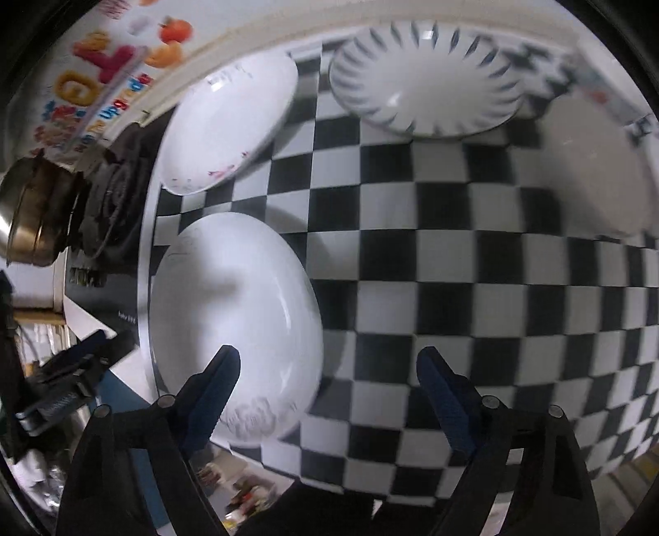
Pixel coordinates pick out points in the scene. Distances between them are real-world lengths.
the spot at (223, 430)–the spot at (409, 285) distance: 230 mm.
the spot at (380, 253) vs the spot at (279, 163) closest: The spot at (380, 253).
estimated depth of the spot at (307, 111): 211 mm.
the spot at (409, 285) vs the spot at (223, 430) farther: The spot at (223, 430).
